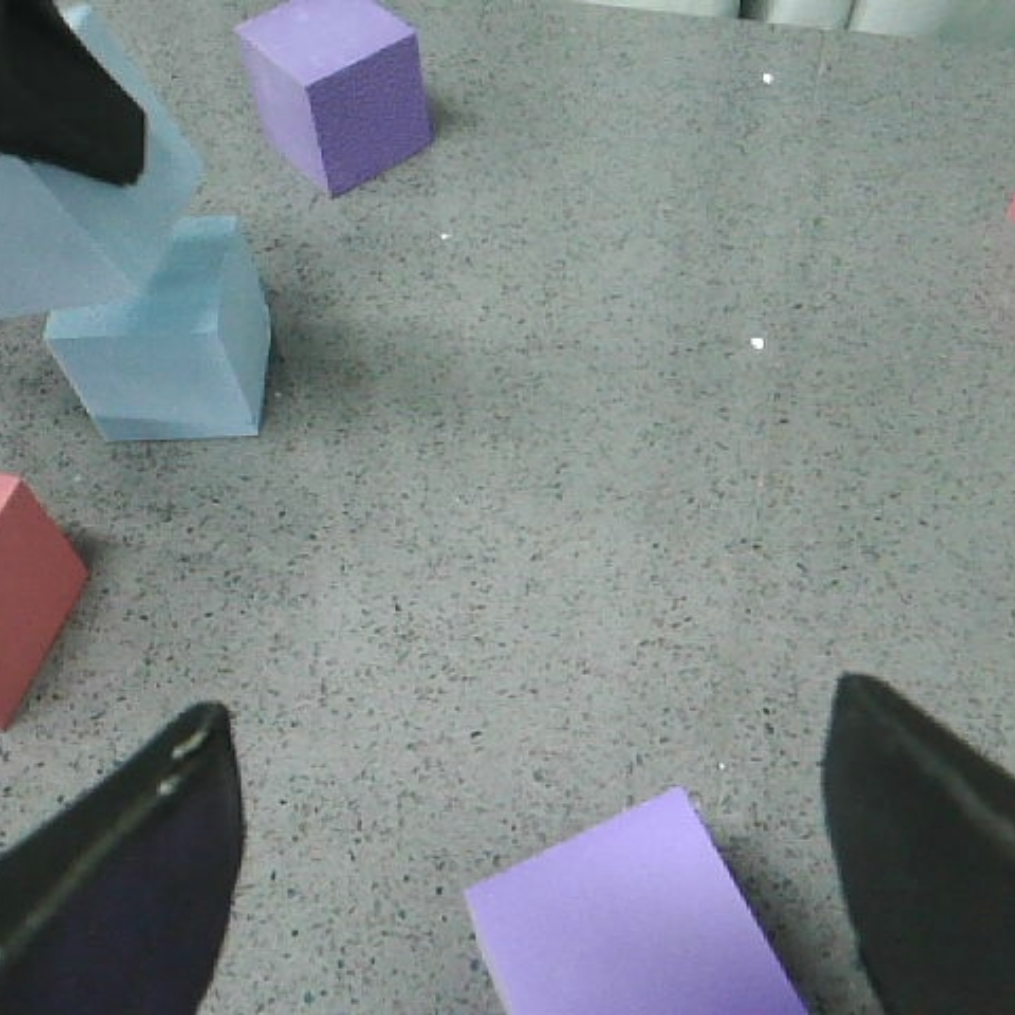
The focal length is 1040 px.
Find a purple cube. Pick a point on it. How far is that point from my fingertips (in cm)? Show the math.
Where the fingertips would meet: at (548, 769), depth ≈ 11.7 cm
Purple cube: at (333, 64), depth ≈ 45.0 cm
Ahead = object depth − fingertip depth = 45.0 − 11.7 = 33.3 cm
Right of the fingertips ≈ -8.4 cm
Down from the fingertips ≈ -21.2 cm
Straight-line distance = √(ahead² + right² + down²) = √(33.3² + (-8.4)² + (-21.2)²) = 40.4 cm
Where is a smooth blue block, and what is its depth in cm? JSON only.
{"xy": [163, 364], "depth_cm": 37.3}
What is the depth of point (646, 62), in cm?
54.8
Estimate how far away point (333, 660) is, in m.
0.35
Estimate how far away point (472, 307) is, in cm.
44.9
